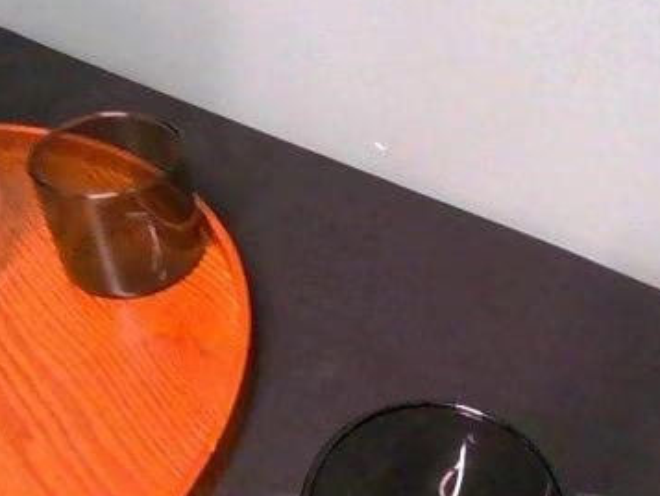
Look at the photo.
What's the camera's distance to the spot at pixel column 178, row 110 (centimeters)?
approximately 49 cm

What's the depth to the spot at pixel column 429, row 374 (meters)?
approximately 0.31 m

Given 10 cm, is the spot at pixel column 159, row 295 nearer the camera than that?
no

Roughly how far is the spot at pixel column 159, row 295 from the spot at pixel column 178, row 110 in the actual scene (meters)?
approximately 0.18 m

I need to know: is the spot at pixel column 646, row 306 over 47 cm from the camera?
no

